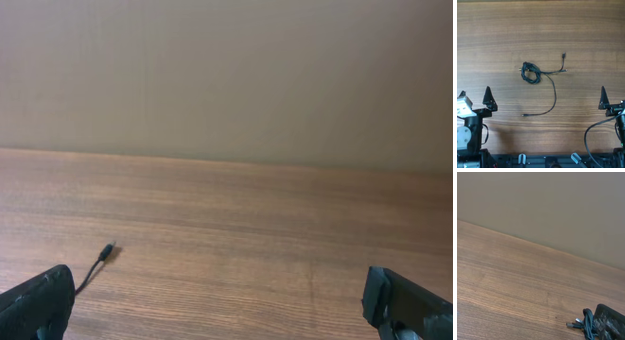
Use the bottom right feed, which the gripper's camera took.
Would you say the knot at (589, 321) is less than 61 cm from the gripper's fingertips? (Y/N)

Y.

